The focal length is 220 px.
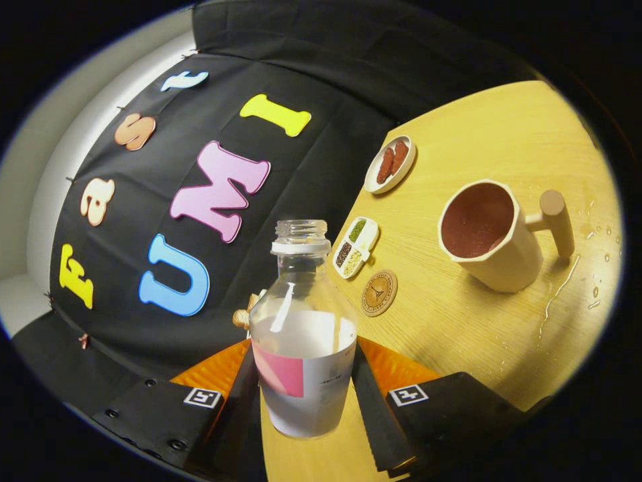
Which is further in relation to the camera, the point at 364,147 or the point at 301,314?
the point at 364,147

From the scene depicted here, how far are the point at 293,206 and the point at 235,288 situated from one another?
15.33 inches

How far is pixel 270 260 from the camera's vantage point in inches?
29.16

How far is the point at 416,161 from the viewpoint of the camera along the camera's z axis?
487 millimetres

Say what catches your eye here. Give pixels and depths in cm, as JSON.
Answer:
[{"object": "small plate", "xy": [389, 164], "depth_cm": 60.8}, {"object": "bottle", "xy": [303, 335], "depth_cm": 9.5}, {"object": "cup", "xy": [492, 234], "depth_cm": 18.8}, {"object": "bench", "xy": [475, 321], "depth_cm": 18.7}, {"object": "divided dish", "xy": [355, 247], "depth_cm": 50.8}, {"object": "coaster", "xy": [379, 292], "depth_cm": 36.5}]

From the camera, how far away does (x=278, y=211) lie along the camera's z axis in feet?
2.453

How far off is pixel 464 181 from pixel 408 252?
18.5cm

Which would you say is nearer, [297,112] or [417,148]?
[417,148]

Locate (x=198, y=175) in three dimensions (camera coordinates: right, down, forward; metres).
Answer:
(-0.437, -0.278, 0.676)

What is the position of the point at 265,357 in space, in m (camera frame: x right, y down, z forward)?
(-0.028, 0.070, 0.097)

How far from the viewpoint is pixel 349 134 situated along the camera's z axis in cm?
82.3

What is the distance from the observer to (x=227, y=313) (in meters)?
0.702

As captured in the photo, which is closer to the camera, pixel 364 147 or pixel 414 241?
pixel 414 241

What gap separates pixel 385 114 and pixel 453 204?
995 mm

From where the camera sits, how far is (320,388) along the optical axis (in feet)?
0.308

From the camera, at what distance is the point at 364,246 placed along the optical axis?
482mm

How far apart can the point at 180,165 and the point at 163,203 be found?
0.582 feet

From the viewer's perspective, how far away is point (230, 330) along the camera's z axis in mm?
703
